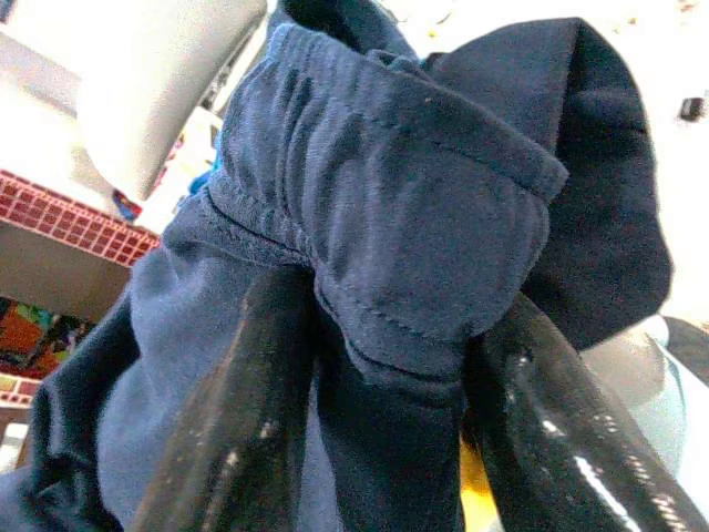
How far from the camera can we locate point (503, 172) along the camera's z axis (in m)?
0.068

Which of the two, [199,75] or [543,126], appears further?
[199,75]

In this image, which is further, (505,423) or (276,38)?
(276,38)

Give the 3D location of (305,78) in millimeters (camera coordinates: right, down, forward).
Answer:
(-9, -33, 80)

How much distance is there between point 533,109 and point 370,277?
0.061 metres

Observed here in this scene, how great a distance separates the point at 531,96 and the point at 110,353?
0.153 meters

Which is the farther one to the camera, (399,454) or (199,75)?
(199,75)

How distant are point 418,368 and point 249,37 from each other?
0.812m

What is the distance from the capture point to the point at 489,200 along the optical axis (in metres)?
0.067

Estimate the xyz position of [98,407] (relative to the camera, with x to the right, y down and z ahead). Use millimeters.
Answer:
(-85, 47, 147)

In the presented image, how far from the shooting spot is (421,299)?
0.067 metres

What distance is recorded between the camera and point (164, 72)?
29.71 inches

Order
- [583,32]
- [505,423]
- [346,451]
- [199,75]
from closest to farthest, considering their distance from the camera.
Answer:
[505,423], [346,451], [583,32], [199,75]

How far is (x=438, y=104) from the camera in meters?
0.066

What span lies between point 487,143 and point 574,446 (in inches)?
1.69

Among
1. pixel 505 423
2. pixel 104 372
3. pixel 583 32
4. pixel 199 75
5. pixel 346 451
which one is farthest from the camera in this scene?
pixel 199 75

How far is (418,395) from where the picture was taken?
72mm

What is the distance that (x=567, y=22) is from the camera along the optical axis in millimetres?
109

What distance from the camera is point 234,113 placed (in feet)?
0.330

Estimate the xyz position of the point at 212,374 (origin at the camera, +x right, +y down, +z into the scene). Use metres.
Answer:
(-0.021, 0.016, 0.066)

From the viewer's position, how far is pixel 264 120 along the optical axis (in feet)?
0.293

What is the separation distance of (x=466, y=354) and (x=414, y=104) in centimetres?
4.0
